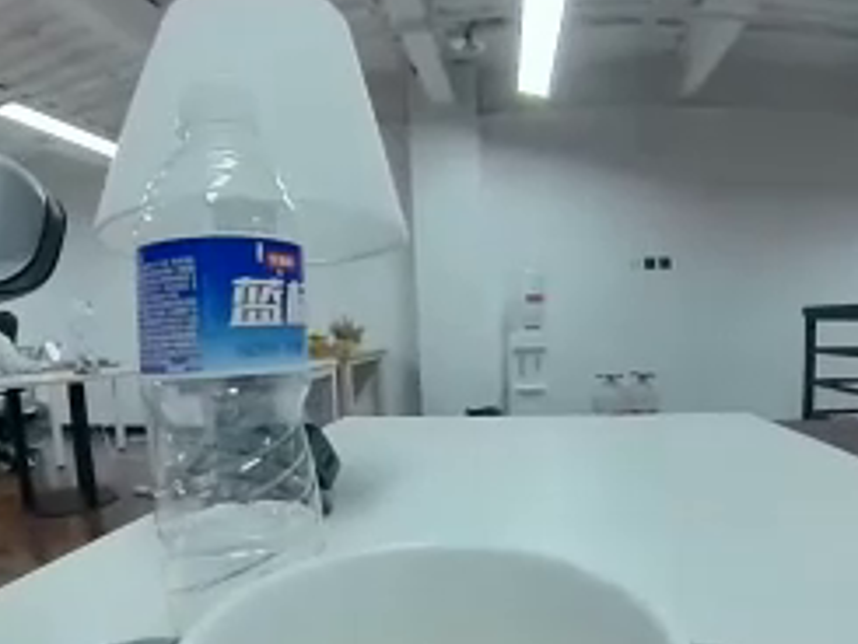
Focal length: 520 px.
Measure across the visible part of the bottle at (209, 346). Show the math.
Actual size ≈ 5.7 cm
Edge pixels: (140, 352), (307, 340)
Size in pixels = √((307 − 140)² + (352 − 340)²) = 167 px
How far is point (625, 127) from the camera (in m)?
3.502
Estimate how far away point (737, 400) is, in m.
3.631
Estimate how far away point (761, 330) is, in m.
3.542
